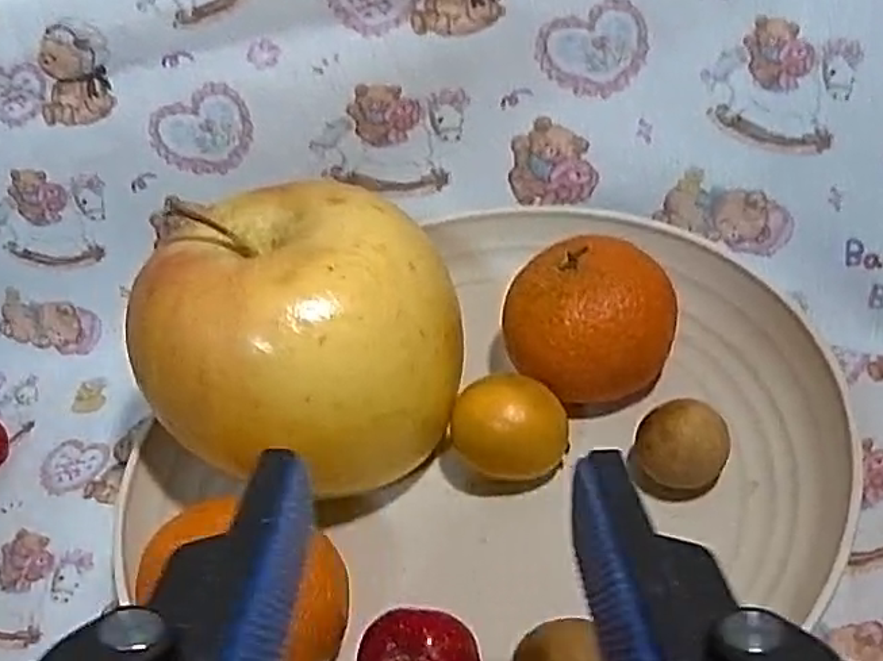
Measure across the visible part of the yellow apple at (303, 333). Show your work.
Physical size ≈ 8.8 cm
Endpoints: (132, 290), (461, 373)
Size in pixels = √((461 - 132)² + (373 - 290)²) = 339 px
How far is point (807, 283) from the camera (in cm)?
26.8
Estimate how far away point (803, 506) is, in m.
0.184
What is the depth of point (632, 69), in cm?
26.1
